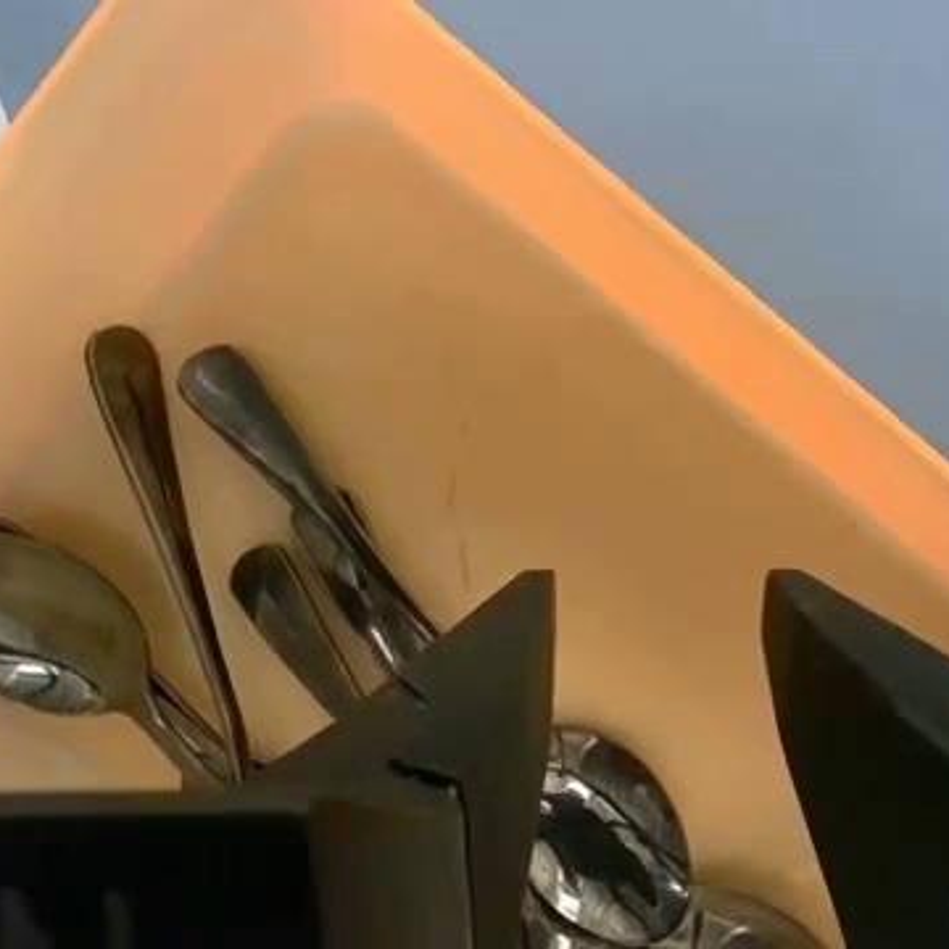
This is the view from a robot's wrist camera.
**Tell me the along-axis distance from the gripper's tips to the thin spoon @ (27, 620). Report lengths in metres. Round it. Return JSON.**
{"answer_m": 0.06}

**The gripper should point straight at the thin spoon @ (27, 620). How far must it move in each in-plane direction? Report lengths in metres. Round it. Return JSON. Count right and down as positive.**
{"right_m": -0.13, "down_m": 0.04}

